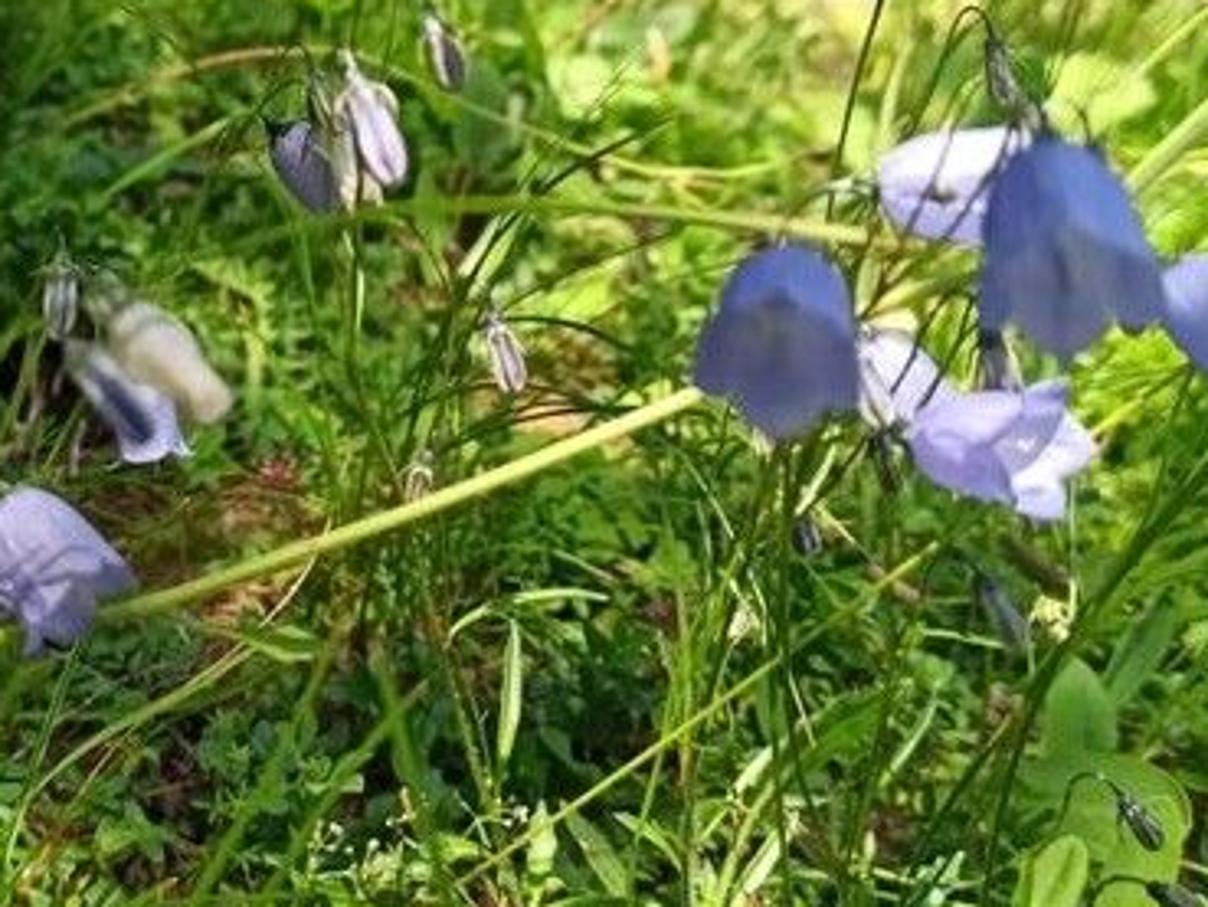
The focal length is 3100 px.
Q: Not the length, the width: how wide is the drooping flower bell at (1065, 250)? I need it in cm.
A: 1.6 centimeters
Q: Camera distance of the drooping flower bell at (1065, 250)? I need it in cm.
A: 30.2 centimeters
